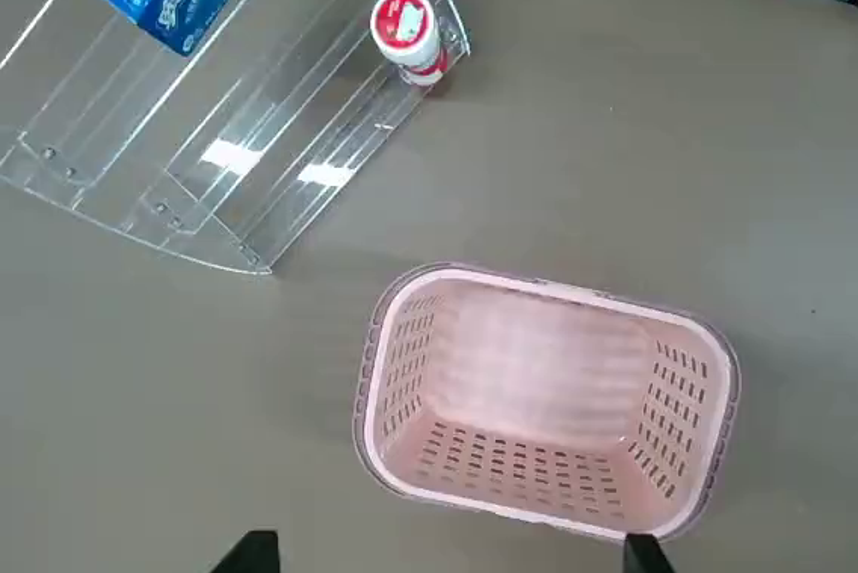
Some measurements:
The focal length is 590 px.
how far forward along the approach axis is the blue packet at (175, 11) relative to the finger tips 10.0 in
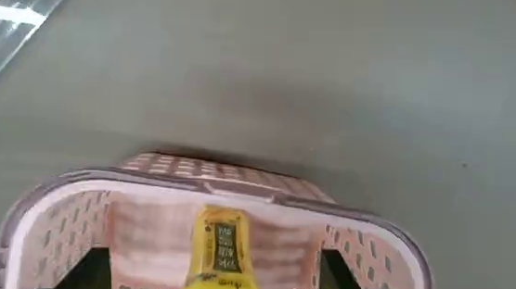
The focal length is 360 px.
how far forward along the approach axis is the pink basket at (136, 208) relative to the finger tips 9.5 in
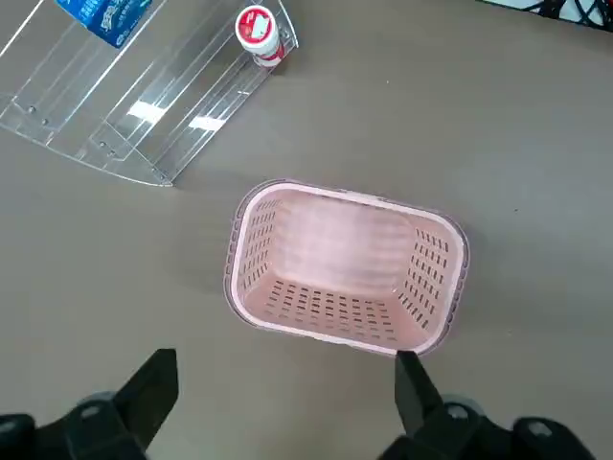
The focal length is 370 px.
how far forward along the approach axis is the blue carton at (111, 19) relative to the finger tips 10.0 in
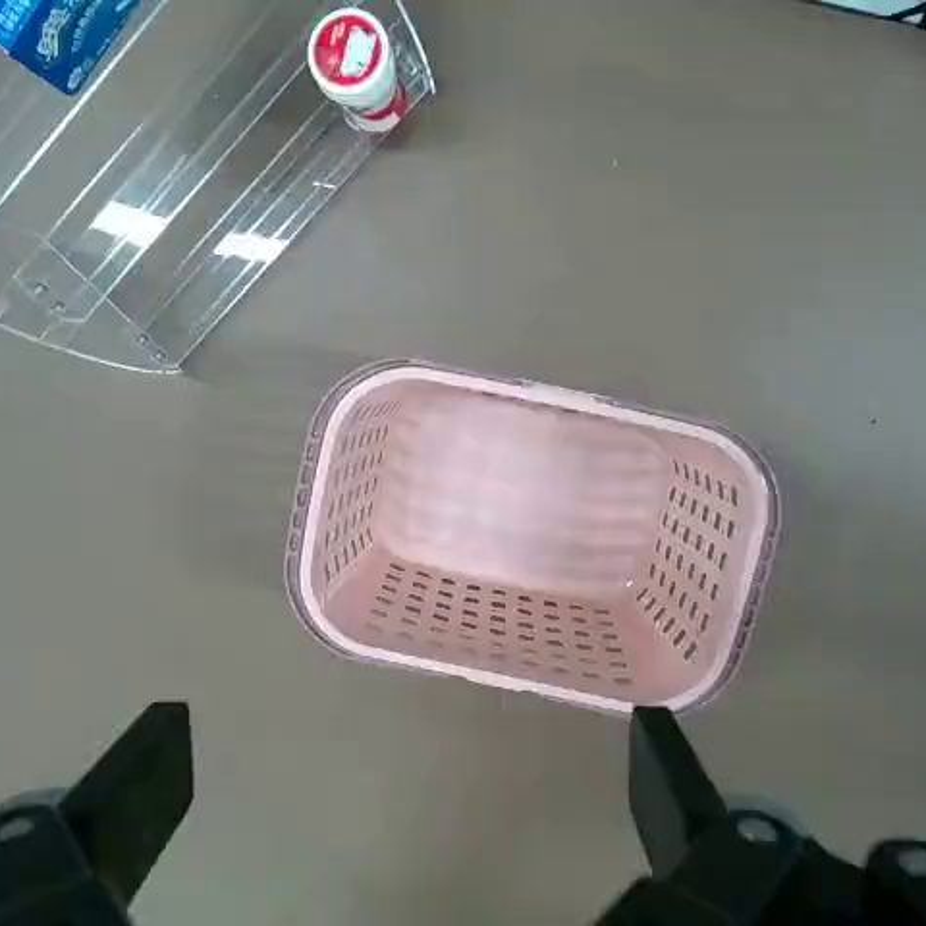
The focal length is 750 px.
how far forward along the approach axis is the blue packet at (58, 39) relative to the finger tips 10.0 in
